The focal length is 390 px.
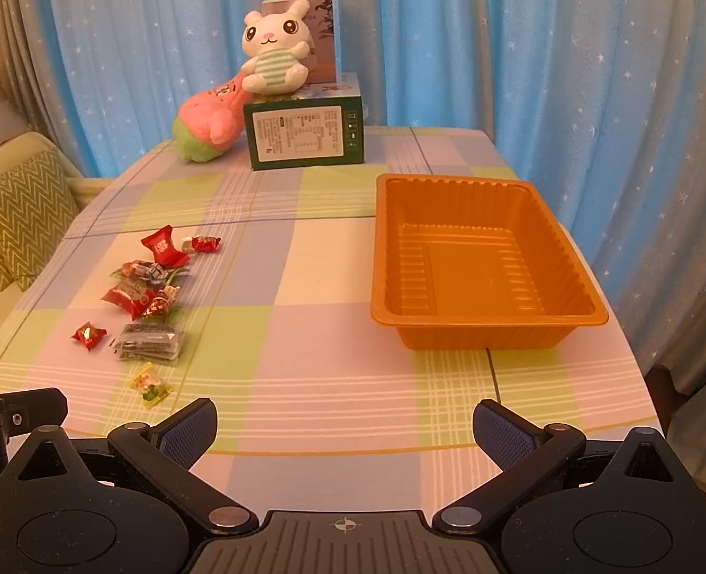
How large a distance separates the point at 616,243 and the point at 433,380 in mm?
960

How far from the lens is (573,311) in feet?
1.13

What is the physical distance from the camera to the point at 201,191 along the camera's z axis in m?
0.64

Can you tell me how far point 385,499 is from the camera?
0.26 m

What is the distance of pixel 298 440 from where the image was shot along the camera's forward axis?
303 mm

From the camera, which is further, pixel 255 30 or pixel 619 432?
pixel 255 30

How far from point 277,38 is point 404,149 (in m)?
0.32

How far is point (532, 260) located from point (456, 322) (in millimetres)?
201

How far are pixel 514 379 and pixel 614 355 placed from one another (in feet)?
0.42

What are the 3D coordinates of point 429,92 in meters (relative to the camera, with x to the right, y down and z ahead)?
(0.192, -0.487, 0.903)

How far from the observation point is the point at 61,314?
1.385 ft

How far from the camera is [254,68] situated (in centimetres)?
60.5

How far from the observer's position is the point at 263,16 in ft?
1.99

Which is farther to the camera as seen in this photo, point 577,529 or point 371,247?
point 371,247

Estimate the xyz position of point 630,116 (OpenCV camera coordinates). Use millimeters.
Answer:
(669, -420, 723)

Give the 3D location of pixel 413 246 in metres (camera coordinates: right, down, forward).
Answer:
(0.075, -0.051, 0.496)

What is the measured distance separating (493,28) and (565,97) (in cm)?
22.9

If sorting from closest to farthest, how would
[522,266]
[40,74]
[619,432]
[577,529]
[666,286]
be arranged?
[577,529] < [619,432] < [522,266] < [666,286] < [40,74]

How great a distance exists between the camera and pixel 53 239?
1.08 metres

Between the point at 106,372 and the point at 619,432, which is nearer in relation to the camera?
the point at 619,432

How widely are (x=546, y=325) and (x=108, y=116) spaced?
1.50 metres

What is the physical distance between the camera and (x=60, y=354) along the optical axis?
0.37 m

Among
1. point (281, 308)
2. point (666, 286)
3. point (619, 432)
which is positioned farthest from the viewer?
point (666, 286)
